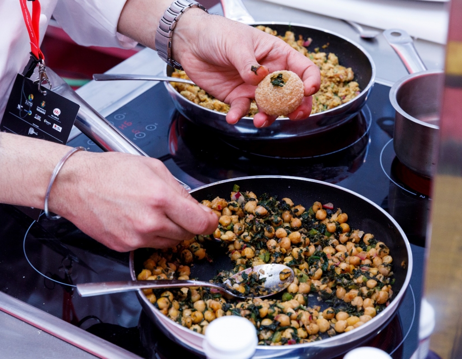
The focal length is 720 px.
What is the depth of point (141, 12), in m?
0.91
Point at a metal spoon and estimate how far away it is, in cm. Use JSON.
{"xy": [226, 287], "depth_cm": 67.6}
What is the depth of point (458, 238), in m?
0.46
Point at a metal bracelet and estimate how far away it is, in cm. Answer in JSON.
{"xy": [54, 177], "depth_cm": 65.9}
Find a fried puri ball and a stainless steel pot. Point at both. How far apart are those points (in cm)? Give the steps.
Fried puri ball: at (279, 93), depth ≈ 77.0 cm
Stainless steel pot: at (415, 107), depth ≈ 87.4 cm
Gap in the image plane ≈ 17.1 cm
Depth gap = 87.4 - 77.0 = 10.4 cm
Straight-line distance = √(gap in the image plane² + depth gap²) = √(17.1² + 10.4²) = 20.0 cm
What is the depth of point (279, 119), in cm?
82.2
